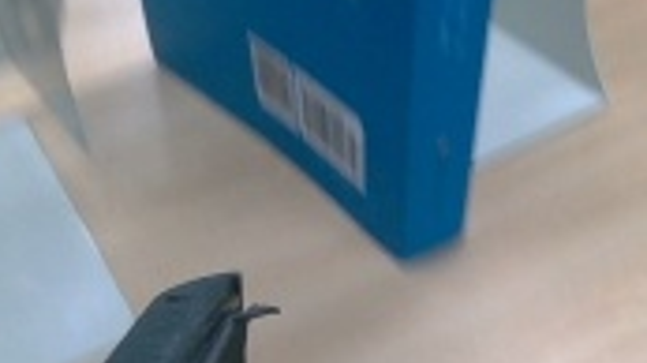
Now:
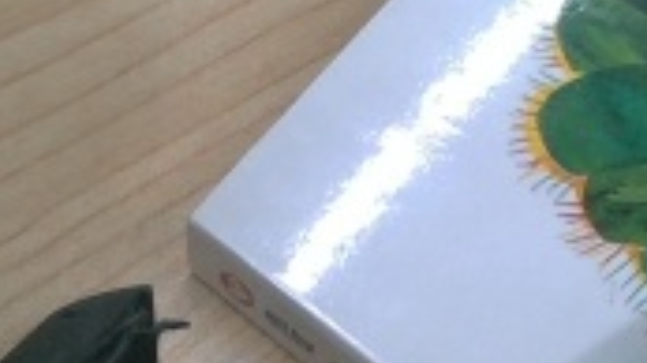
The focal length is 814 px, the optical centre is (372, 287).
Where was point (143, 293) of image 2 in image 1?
on the gripper
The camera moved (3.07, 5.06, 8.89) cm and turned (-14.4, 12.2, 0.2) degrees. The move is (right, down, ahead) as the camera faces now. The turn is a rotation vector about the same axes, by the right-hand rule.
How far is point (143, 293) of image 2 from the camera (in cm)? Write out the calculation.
Match in image 1: it moves with the camera, so can't triangulate
Depth by eye ≈ 8.9 cm
